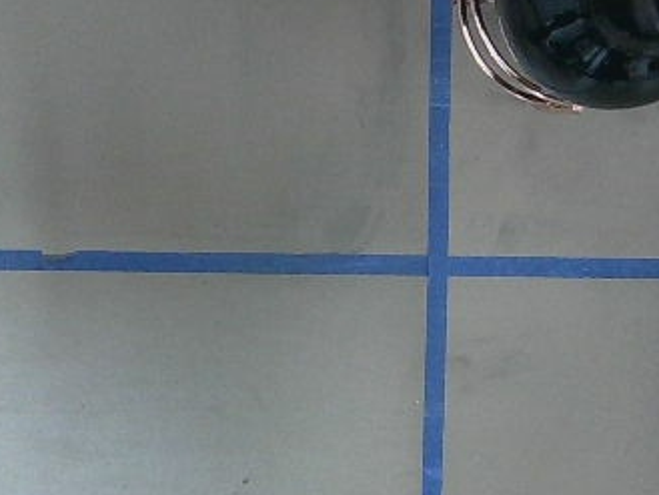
### what is distance of the surface at 361,475 to the camera
Report lengths in cm. Use a full sentence.
The surface at 361,475 sits 46.3 centimetres from the camera.

### Please tell me the depth of the surface at 79,283 as seen from the camera. Report lengths in cm. Use a full sentence.
Looking through the camera, the surface at 79,283 is about 46.0 centimetres away.

### How far is the surface at 215,83 from me, looking through this camera? Report lengths in cm. Use a full sentence.
The camera is separated from the surface at 215,83 by 43.9 centimetres.

### Depth reading at the surface at 357,381? Report lengths in cm. Use a full sentence.
In this image, the depth of the surface at 357,381 is roughly 45.6 centimetres.

### Quick one: depth of the surface at 269,67? Report lengths in cm. Use a full sentence.
The camera is separated from the surface at 269,67 by 43.6 centimetres.

### I'm trying to tell which is farther from the camera, the surface at 365,121 or the surface at 641,99. Use a full sentence.
Comparing the surface at 365,121 with the surface at 641,99, the object at greater depth is the surface at 365,121.

### Checking: how far is the surface at 269,67 from the surface at 361,475? Report lengths in cm. Use a full sentence.
The straight-line distance between the surface at 269,67 and the surface at 361,475 is 20.4 centimetres.

